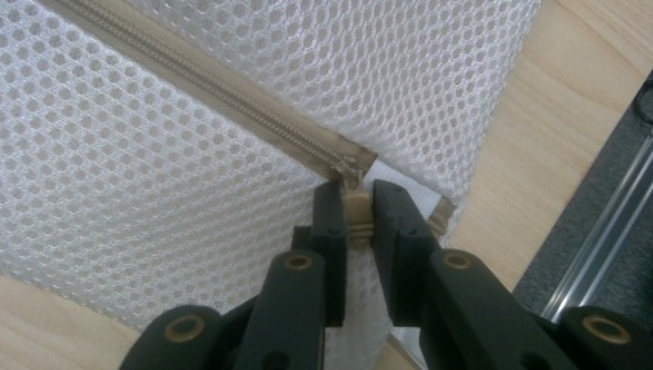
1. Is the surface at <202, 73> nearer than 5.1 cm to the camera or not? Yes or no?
no
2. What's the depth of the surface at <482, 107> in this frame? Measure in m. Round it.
roughly 0.12 m
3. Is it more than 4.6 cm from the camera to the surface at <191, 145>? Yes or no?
yes
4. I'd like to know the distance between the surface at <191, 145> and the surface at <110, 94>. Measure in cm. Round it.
roughly 3 cm
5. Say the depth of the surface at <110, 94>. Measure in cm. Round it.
roughly 11 cm
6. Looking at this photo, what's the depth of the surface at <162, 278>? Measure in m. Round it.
roughly 0.12 m
